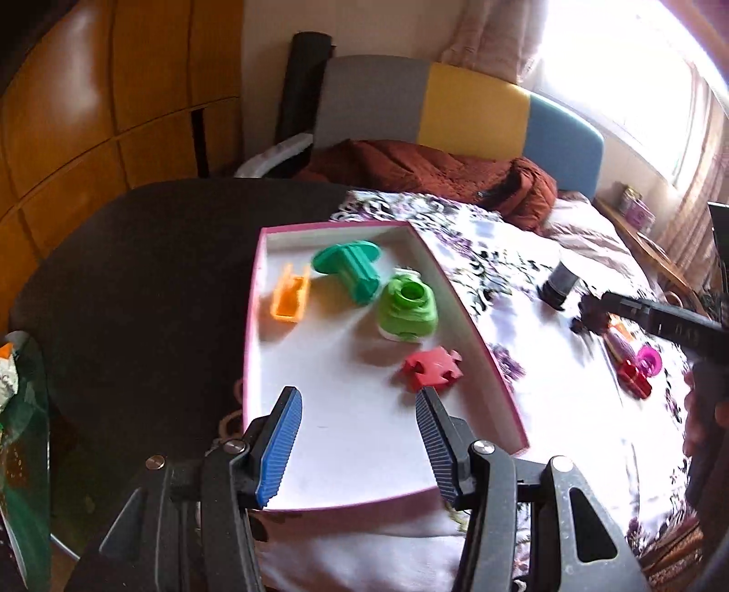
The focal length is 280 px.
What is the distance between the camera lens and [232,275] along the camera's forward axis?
0.301 m

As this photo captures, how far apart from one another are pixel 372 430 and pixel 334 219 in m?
0.309

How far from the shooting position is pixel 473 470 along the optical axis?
0.068m

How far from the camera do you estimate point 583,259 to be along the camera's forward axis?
43.4 centimetres

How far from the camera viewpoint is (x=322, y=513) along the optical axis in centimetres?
15.0

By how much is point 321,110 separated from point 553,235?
2.872 feet

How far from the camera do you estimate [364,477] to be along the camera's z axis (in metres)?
0.170

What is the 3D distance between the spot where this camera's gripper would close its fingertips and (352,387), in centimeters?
8.9

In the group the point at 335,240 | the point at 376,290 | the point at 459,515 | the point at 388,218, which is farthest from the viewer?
the point at 388,218

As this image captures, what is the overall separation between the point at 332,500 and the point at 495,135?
106.7 centimetres

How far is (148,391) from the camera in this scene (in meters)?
0.194

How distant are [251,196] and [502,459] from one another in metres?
0.519

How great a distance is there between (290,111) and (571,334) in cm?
116.6

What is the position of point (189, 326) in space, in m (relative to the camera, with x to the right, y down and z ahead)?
(-0.171, 0.009, 0.247)

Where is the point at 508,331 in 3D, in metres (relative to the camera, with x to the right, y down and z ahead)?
(0.164, 0.015, 0.276)

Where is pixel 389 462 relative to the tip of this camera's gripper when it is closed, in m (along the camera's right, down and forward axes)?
(0.022, 0.067, 0.047)

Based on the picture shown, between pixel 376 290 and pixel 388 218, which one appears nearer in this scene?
pixel 376 290

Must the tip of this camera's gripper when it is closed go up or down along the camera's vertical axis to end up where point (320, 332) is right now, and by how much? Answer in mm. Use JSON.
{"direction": "up", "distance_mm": 22}

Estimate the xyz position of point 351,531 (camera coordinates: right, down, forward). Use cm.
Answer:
(-0.5, 13.8, 14.3)

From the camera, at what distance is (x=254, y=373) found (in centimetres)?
20.9

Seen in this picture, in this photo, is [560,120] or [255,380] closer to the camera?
[255,380]

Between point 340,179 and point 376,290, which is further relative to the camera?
point 340,179

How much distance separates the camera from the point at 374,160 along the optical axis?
68.2 centimetres

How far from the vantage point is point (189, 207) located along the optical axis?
421 mm

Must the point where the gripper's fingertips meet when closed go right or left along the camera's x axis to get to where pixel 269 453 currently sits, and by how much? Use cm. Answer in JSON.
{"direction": "left", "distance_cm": 2.6}

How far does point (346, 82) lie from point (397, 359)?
1.012 meters

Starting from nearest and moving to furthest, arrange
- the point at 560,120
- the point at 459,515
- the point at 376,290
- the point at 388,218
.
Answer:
the point at 459,515 < the point at 376,290 < the point at 388,218 < the point at 560,120
